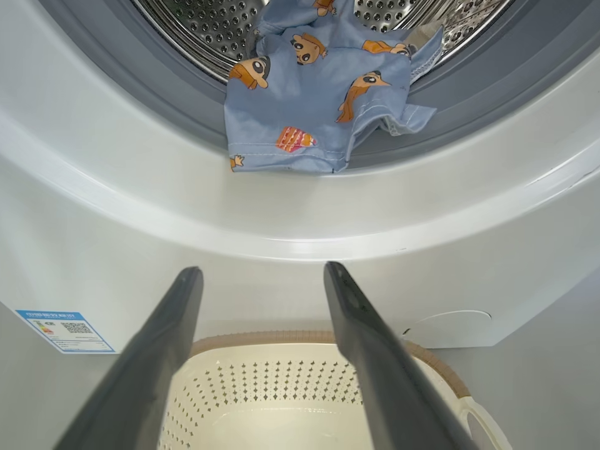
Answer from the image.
**Distance of the surface at (x=554, y=202) relative to the surface at (x=440, y=100)?
(a) 122 millimeters
(b) 251 millimeters**
(a) 122 millimeters

**How far is the surface at (x=106, y=159) away from the surface at (x=430, y=158)?
(a) 225 millimeters
(b) 109 millimeters**
(a) 225 millimeters

**Does the surface at (x=440, y=100) lie farther from the camera than the surface at (x=68, y=319)?
(a) Yes
(b) No**
(b) No

**How far away from the viewer does the surface at (x=573, y=256) sit?
(a) 307 millimeters
(b) 218 millimeters**
(a) 307 millimeters

**By how much does the camera's distance to the surface at (x=554, y=202) exceed its distance to the surface at (x=106, y=159)?
(a) 11 millimeters
(b) 49 millimeters
(c) 5 millimeters
(d) 23 millimeters**
(b) 49 millimeters

